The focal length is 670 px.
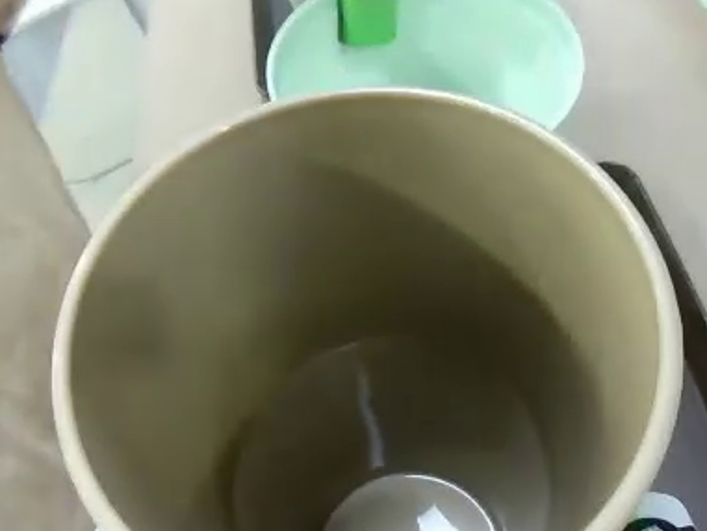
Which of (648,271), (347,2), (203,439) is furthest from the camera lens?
(347,2)

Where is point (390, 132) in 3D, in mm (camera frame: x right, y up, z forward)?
(7, 25, 124)

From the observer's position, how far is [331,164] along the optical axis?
130 millimetres

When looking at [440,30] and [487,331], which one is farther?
[440,30]

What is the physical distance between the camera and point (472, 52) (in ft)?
0.880

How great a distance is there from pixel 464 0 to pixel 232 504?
8.46 inches

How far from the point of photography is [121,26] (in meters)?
2.448

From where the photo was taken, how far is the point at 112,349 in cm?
10.7

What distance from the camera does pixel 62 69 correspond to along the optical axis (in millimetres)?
2426

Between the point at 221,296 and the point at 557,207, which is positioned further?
the point at 221,296

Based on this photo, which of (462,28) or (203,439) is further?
(462,28)

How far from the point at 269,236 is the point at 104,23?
9.053ft

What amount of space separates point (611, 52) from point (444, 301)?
496 mm

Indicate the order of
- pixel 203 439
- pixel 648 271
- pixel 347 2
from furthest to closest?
pixel 347 2
pixel 203 439
pixel 648 271

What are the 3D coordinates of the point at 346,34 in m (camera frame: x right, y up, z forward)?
(-0.004, 0.094, 0.264)

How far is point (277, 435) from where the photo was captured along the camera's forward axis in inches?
6.39

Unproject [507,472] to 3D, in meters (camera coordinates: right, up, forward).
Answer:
(0.037, -0.051, 0.157)

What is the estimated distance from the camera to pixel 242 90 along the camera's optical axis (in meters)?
0.662

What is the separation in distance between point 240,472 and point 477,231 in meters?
0.078

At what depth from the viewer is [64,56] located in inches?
97.70

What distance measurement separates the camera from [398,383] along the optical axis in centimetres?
17.1

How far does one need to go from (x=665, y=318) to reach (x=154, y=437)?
0.289ft
